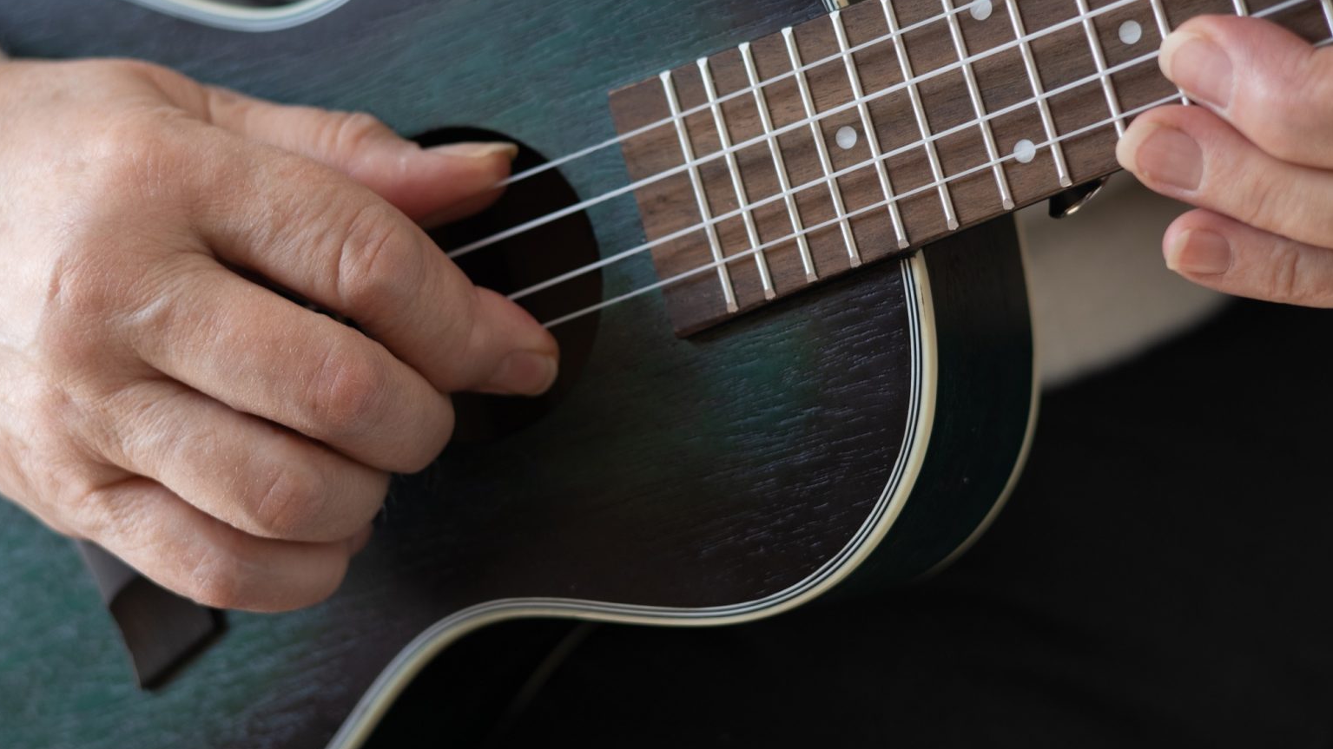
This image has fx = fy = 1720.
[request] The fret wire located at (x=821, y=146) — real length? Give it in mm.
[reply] That's around 41 millimeters.
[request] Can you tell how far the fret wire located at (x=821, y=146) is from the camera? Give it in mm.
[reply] 285 millimeters from the camera.
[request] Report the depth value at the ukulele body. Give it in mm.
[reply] 329 millimeters.
